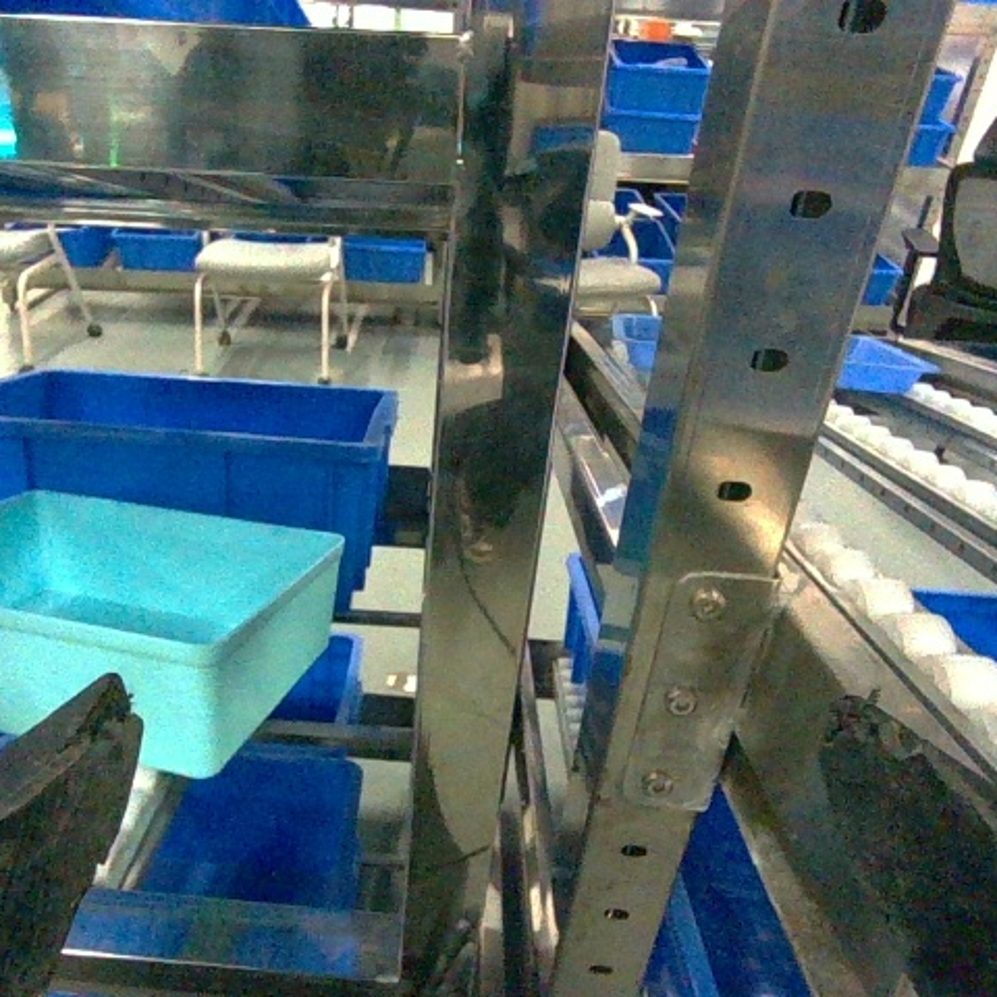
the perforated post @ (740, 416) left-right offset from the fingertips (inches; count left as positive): -4.1
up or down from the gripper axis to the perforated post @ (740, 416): down
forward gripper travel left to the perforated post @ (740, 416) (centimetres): 19.1
